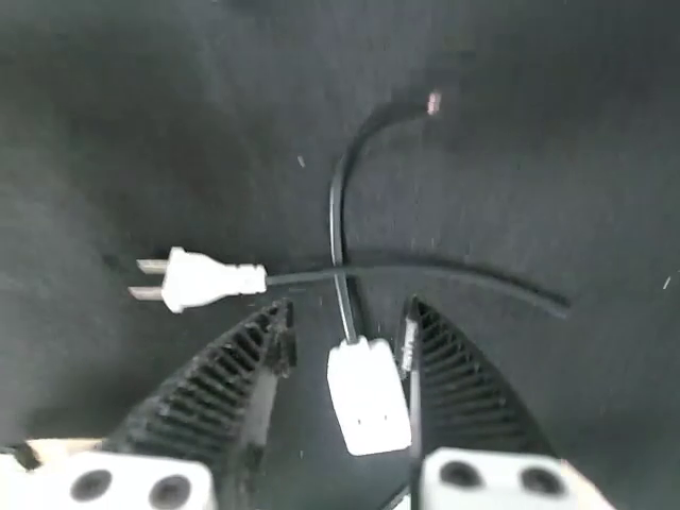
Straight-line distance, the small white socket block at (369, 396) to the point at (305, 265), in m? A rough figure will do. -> 0.06m.
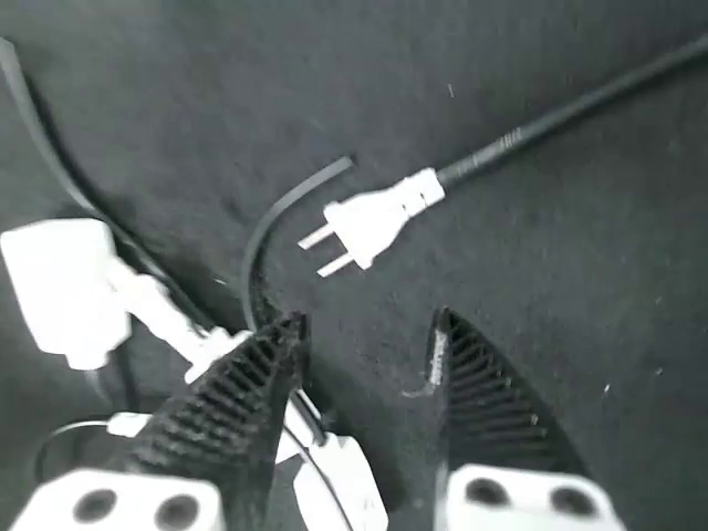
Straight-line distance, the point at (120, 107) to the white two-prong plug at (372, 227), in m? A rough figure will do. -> 0.10m.
